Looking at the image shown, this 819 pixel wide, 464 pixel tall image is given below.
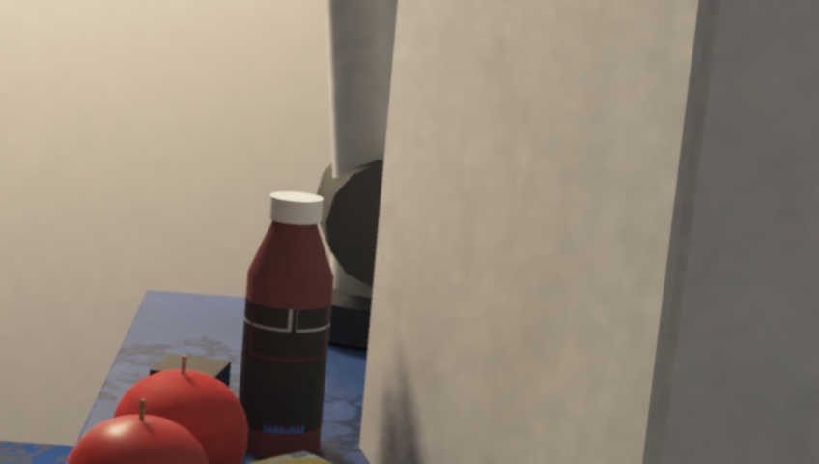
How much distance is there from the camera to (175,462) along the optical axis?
742mm

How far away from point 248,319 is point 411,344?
0.373 ft

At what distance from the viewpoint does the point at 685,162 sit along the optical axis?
537 millimetres

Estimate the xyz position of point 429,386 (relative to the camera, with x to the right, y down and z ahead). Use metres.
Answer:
(0.010, 0.078, 0.812)

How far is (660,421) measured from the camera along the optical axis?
0.552 m

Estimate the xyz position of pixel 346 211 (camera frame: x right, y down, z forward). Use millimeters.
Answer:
(-45, -15, 1141)

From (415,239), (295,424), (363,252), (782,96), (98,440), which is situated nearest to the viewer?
(782,96)

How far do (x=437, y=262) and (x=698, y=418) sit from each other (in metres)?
0.276

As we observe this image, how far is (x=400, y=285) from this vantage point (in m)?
0.873

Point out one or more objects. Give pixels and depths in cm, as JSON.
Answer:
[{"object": "bottle", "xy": [287, 331], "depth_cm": 90.1}]

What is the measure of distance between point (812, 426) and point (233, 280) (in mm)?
2615

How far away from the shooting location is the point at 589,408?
60.4 cm

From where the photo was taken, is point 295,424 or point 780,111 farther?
point 295,424

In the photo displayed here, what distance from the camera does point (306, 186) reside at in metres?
3.101

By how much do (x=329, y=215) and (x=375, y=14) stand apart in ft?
0.473

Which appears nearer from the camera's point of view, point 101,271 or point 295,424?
point 295,424

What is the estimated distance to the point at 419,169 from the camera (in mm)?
844

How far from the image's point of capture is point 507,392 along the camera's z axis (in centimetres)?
69.6
